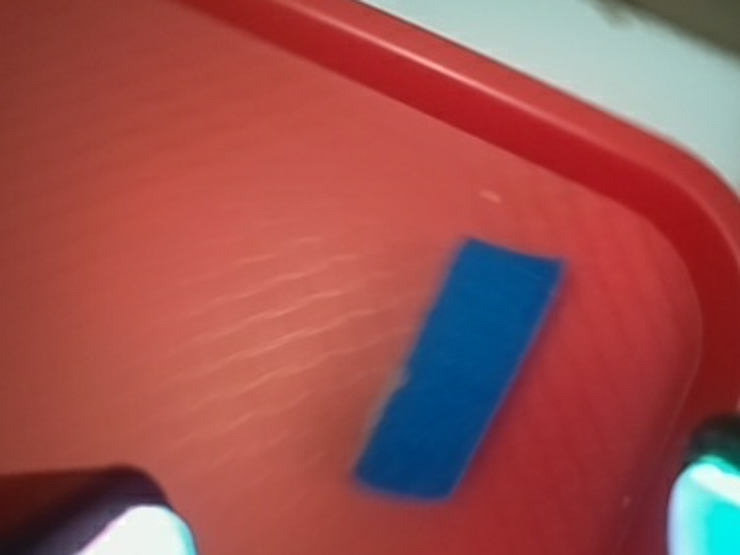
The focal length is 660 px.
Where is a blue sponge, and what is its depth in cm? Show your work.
Pixel: (458, 370)
Endpoints: (400, 495), (516, 253)
Span in pixels = sqrt((516 - 400)^2 + (495 - 253)^2) = 268 px
Actual span ≈ 7.0 cm
Depth = focal length * actual span / span in pixels = 660 * 7.0 / 268 = 17.2 cm
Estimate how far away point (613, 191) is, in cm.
17.9
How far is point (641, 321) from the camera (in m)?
0.177
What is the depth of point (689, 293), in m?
0.178
